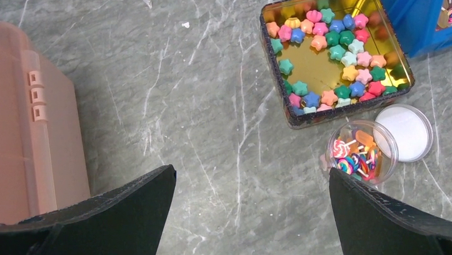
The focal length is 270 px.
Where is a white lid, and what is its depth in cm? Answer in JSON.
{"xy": [401, 118], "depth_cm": 39.1}
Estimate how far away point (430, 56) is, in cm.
41.9
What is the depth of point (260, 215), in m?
0.360
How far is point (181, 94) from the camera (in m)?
0.397
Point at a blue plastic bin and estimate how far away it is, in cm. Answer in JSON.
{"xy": [412, 5], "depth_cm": 35.5}
